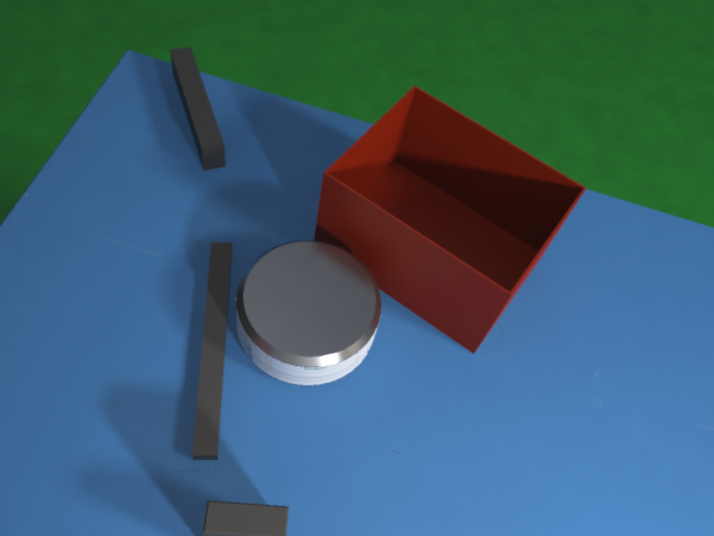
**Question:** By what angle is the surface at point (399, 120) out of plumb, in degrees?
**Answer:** 0

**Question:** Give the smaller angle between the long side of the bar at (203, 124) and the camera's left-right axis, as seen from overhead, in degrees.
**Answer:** 70

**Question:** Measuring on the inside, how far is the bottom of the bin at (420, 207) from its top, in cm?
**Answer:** 7

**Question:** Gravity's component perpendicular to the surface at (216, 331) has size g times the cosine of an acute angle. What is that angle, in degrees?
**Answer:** 0

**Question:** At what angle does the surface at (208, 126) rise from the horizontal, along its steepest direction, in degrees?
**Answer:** 0

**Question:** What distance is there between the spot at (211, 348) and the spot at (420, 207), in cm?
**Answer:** 18

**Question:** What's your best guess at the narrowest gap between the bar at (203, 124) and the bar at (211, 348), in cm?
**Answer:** 7

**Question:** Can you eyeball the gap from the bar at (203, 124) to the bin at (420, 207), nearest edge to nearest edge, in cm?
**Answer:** 9

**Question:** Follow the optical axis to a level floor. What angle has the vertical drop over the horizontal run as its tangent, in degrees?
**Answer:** 57

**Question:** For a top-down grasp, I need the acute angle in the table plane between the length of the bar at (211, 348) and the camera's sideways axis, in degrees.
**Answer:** 88

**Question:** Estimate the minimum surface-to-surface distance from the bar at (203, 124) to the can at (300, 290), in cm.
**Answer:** 9

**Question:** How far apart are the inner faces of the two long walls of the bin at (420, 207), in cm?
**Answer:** 10

